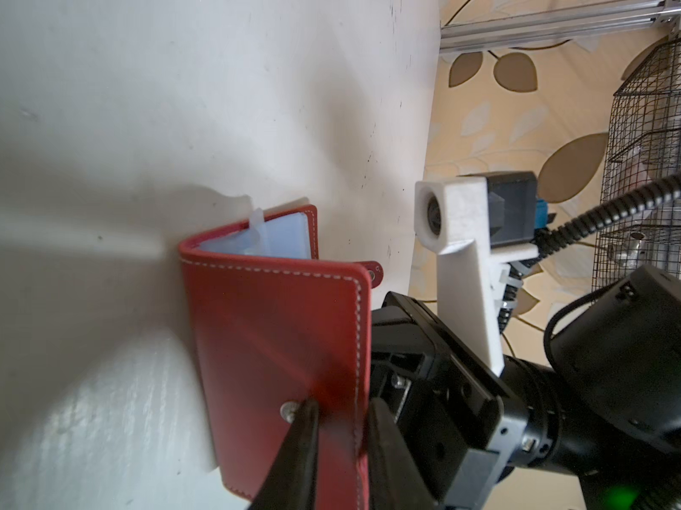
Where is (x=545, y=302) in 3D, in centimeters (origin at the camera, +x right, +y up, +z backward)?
(39.8, -8.7, -54.6)

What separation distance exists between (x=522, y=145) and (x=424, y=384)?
1.989ft

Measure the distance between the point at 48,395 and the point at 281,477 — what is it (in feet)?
0.21

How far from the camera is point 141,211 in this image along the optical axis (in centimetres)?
8.7

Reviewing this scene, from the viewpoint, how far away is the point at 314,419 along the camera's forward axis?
8.5cm

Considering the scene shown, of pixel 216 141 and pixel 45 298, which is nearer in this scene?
pixel 45 298

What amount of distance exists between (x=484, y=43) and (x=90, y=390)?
0.78 meters

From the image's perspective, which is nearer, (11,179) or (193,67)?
(11,179)

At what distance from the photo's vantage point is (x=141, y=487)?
0.326ft

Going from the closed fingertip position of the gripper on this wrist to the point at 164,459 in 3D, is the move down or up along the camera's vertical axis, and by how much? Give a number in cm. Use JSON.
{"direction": "down", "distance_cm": 2.1}

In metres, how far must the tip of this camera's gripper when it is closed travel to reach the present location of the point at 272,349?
0.03

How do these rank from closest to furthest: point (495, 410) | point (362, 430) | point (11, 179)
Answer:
point (11, 179) < point (362, 430) < point (495, 410)

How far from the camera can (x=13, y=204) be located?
63 mm

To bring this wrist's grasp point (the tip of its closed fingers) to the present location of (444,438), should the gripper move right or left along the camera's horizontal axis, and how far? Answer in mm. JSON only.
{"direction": "right", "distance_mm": 48}

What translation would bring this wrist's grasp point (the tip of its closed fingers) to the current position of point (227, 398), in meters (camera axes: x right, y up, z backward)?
(-0.046, -0.003, -0.018)

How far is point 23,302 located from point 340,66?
196mm

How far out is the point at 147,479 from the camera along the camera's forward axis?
0.333 ft

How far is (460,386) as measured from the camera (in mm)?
134

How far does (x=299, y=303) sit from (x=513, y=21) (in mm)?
732

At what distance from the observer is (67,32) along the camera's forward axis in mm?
67

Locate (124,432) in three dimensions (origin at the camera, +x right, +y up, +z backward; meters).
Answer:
(-0.069, -0.053, -0.092)

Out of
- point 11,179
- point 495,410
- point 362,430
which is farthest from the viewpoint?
point 495,410

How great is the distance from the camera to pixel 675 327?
0.401 feet

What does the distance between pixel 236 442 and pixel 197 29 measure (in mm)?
146

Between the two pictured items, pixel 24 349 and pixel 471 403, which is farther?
pixel 471 403

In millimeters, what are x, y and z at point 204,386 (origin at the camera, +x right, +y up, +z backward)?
(-55, -50, -117)

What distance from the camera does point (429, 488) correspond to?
0.435ft
